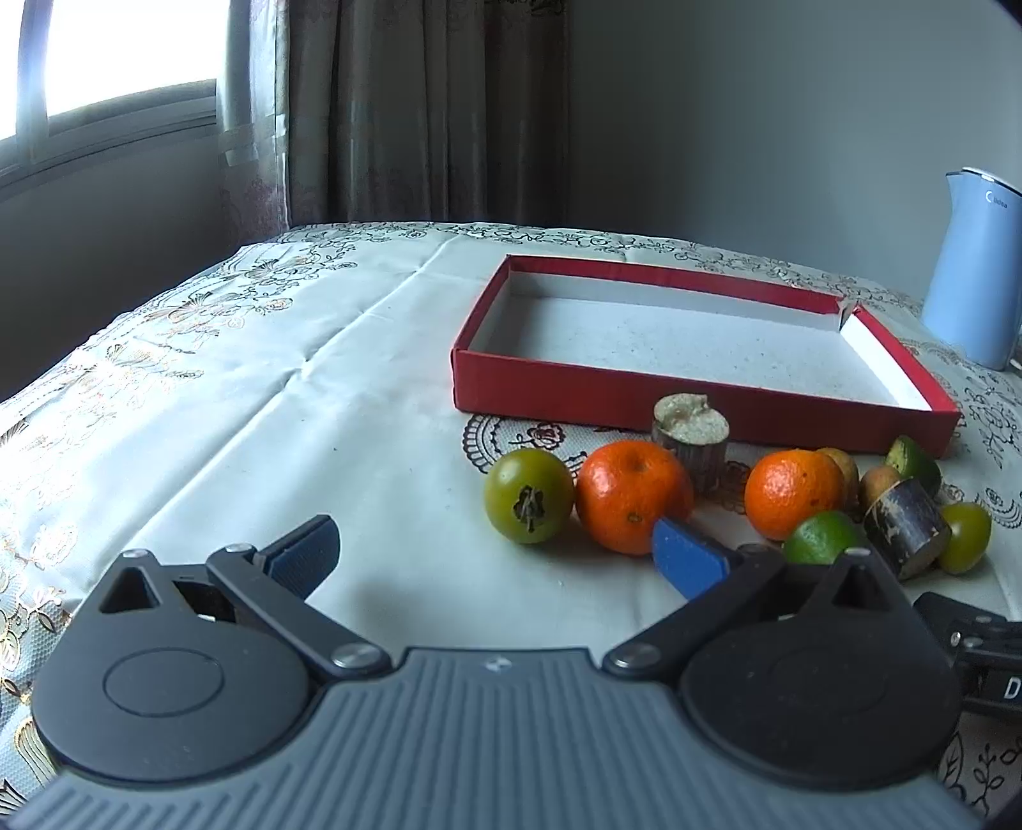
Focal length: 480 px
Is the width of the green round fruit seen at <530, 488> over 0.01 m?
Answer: yes
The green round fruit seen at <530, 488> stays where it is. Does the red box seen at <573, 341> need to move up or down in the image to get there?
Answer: down
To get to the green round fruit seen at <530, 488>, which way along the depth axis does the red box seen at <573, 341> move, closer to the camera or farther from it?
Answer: closer
